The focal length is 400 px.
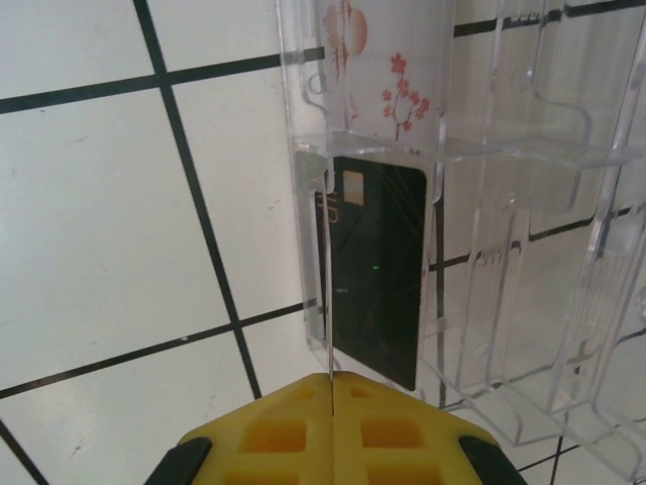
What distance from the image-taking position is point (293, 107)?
0.465ft

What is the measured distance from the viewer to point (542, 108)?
0.172 metres

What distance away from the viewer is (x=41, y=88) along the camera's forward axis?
0.119 m

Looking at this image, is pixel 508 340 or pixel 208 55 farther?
pixel 508 340

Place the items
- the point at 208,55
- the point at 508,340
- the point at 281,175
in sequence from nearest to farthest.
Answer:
the point at 208,55 < the point at 281,175 < the point at 508,340

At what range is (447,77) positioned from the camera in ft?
0.501

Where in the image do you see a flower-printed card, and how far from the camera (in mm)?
[390,71], 142 mm

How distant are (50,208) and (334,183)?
96 mm

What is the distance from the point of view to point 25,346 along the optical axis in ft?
0.490

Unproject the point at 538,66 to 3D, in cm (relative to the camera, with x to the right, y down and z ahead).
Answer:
(8.9, -7.4, 16.3)

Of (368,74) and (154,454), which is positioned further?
(154,454)

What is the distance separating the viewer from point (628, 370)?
0.283 metres

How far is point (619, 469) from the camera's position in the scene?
345 mm

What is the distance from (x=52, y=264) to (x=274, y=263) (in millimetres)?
80

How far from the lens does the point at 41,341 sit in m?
0.150

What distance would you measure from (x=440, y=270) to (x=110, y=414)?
164 millimetres

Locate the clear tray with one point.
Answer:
(525,202)

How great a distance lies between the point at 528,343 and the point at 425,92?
166mm

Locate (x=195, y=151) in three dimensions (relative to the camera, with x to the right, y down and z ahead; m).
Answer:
(-0.044, -0.033, 0.139)
